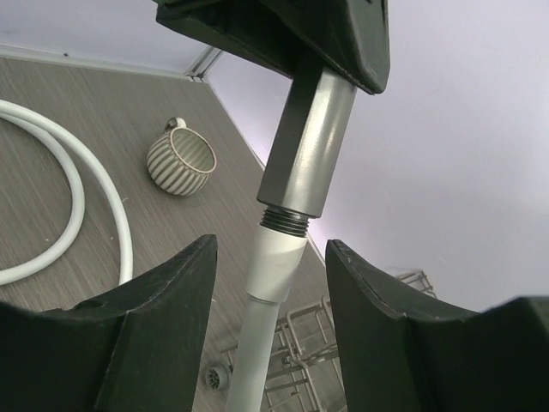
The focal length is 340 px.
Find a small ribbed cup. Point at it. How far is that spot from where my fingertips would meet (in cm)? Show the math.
Where the fingertips would meet: pixel (269, 246), depth: about 14.9 cm
Small ribbed cup: pixel (180, 161), depth: about 48.3 cm
Ahead = object depth - fingertip depth = 48.3 - 14.9 = 33.4 cm
Right of the fingertips: about -13.4 cm
Down from the fingertips: about -8.1 cm
Straight-line distance = sqrt(ahead^2 + right^2 + down^2) = sqrt(33.4^2 + (-13.4)^2 + (-8.1)^2) = 36.9 cm
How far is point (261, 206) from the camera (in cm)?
69.9
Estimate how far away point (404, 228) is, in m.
0.702
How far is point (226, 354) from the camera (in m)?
0.460
